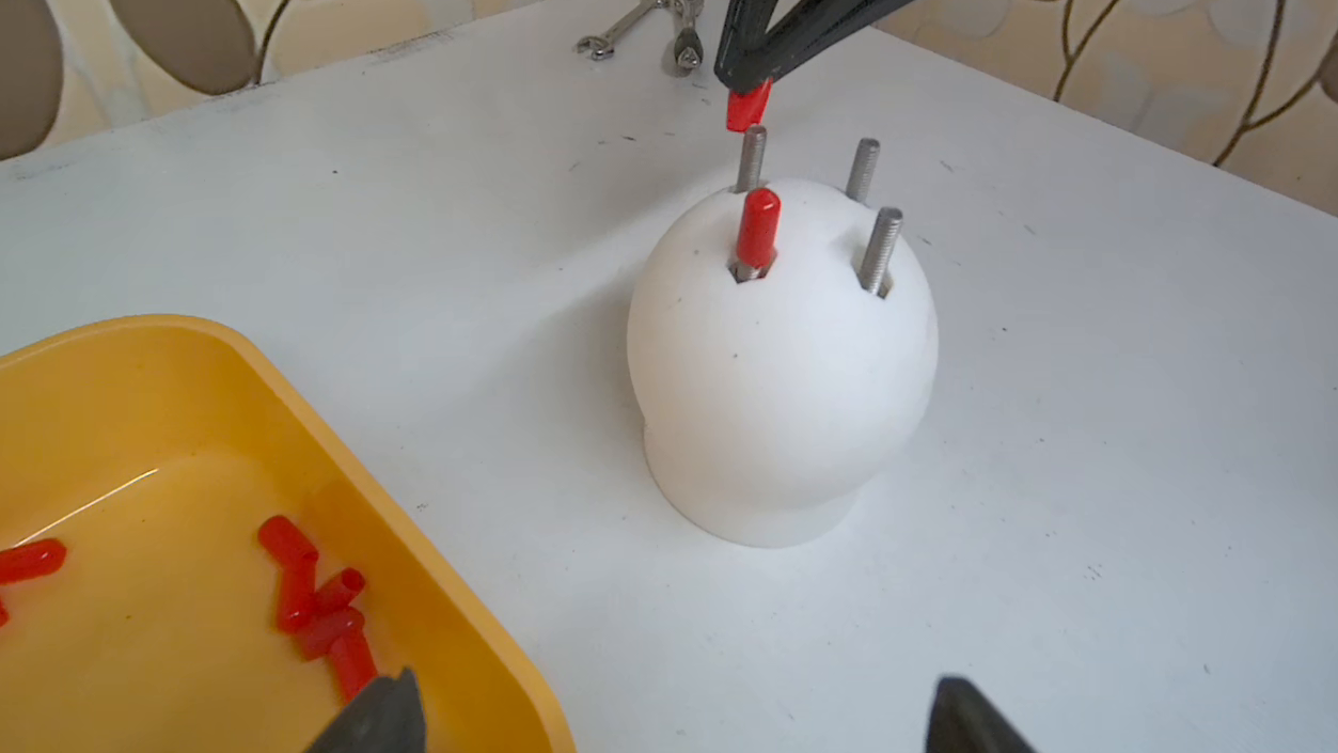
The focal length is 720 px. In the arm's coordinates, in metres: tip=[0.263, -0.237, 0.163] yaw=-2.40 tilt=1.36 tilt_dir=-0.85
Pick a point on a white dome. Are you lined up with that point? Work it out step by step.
White dome: at (783, 379)
Spot straight below the gripper: below the image
Gap right in the image ≈ 0.040 m
Gap up in the image ≈ 0.116 m
Image right, in the arm's axes = (cos(yaw), sin(yaw)) = (cos(-2.40), sin(-2.40)) = (-0.737, -0.675)
Image up, in the arm's axes = (-sin(yaw), cos(yaw)) = (0.675, -0.737)
Move = gap right × image right + gap up × image up = 0.040 × (-0.737, -0.675) + 0.116 × (0.675, -0.737) = (0.049, -0.112) m
Goal = tip + move = (0.263, -0.237) + (0.049, -0.112) = (0.312, -0.349) m
Distance to move = √(0.049² + (-0.112)²) = 0.122 m
Lined up (within 0.02 m)? 0.122 ≥ 0.02, so no
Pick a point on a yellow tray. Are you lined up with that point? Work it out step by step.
Yellow tray: at (195, 451)
Spot straight below the gripper: below the image
Gap right in the image ≈ -0.175 m
Gap up in the image ≈ 0.144 m
Image right, in the arm's axes = (cos(yaw), sin(yaw)) = (cos(-2.40), sin(-2.40)) = (-0.737, -0.675)
Image up, in the arm's axes = (-sin(yaw), cos(yaw)) = (0.675, -0.737)
Move = gap right × image right + gap up × image up = -0.175 × (-0.737, -0.675) + 0.144 × (0.675, -0.737) = (0.226, 0.012) m
Goal = tip + move = (0.263, -0.237) + (0.226, 0.012) = (0.489, -0.225) m
Distance to move = √(0.226² + 0.012²) = 0.226 m
Lined up (within 0.02 m)? 0.226 ≥ 0.02, so no
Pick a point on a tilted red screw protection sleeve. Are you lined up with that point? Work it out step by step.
Tilted red screw protection sleeve: at (745, 107)
Spot straight below the gripper: below the image
Gap right in the image ≈ 0.030 m
Gap up in the image ≈ 0.212 m
Image right, in the arm's axes = (cos(yaw), sin(yaw)) = (cos(-2.40), sin(-2.40)) = (-0.737, -0.675)
Image up, in the arm's axes = (-sin(yaw), cos(yaw)) = (0.675, -0.737)
Move = gap right × image right + gap up × image up = 0.030 × (-0.737, -0.675) + 0.212 × (0.675, -0.737) = (0.121, -0.176) m
Goal = tip + move = (0.263, -0.237) + (0.121, -0.176) = (0.384, -0.413) m
Distance to move = √(0.121² + (-0.176)²) = 0.214 m
Lined up (within 0.02 m)? 0.214 ≥ 0.02, so no
